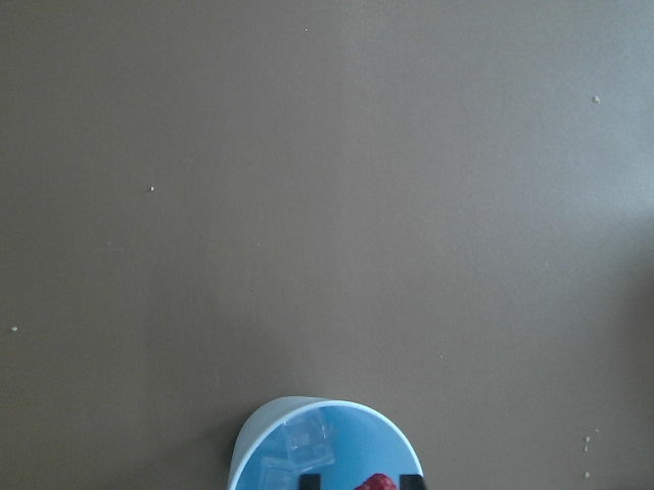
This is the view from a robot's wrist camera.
<question>Tell me how far into the scene pixel (18, 110) sits, measured from the camera.
A: 24cm B: 6cm C: 12cm D: 48cm</question>
<answer>A</answer>
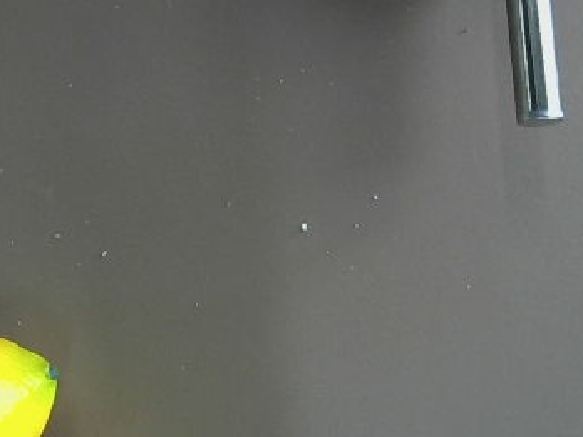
<question>Tell me how far into the scene pixel (359, 190) sits, measured from the camera.
A: 37cm B: 9cm C: 18cm D: 4cm</question>
<answer>A</answer>
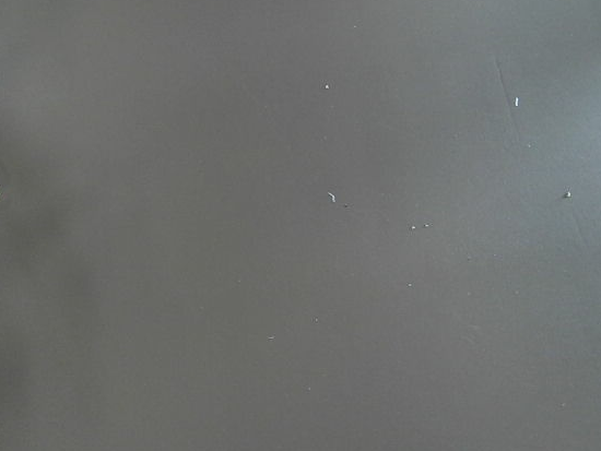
<question>Tell me how far into the scene pixel (475, 264) sits, measured from the camera.
A: 36cm B: 8cm C: 21cm D: 13cm</question>
<answer>A</answer>
